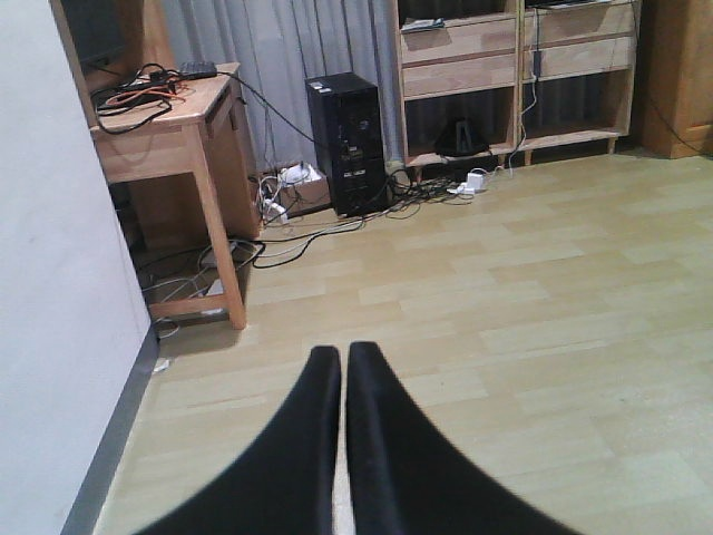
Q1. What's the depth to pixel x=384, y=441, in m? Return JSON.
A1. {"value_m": 0.079}

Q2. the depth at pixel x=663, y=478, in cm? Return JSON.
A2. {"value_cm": 114.8}

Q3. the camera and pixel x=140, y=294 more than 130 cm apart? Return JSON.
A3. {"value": true}

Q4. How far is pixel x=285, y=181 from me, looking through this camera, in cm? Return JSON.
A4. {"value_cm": 273.0}

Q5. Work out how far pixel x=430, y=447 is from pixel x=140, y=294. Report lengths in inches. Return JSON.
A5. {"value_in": 68.9}

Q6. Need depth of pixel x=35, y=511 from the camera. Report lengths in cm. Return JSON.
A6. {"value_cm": 101.7}

